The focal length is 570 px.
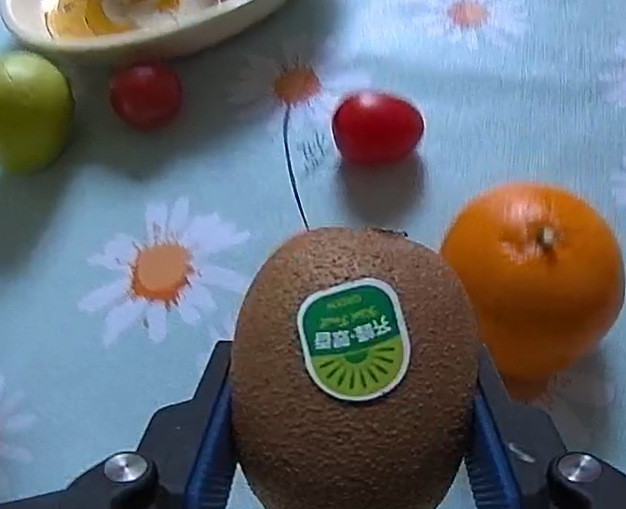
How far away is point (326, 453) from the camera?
0.303 feet

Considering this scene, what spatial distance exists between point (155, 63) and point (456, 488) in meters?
0.208

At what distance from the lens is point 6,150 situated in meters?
0.219

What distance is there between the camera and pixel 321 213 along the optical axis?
0.716ft

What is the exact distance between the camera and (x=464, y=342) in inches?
4.03

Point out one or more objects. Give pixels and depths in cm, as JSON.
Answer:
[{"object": "brown kiwi", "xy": [355, 391], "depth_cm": 9.3}]

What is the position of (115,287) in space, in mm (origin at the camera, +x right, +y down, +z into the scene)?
(-77, 14, 214)

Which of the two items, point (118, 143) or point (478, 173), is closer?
point (478, 173)

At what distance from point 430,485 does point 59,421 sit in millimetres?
150

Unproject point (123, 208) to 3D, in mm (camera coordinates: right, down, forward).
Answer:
(-80, -18, 231)

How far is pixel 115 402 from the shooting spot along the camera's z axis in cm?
19.2

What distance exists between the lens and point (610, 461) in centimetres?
16.1

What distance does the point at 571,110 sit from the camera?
22.9cm

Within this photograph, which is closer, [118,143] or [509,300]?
[509,300]

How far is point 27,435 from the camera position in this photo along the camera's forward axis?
0.616 feet

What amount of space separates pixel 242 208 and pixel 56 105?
0.095 m

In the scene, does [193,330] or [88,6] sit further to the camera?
[88,6]

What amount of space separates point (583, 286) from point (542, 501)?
0.087m
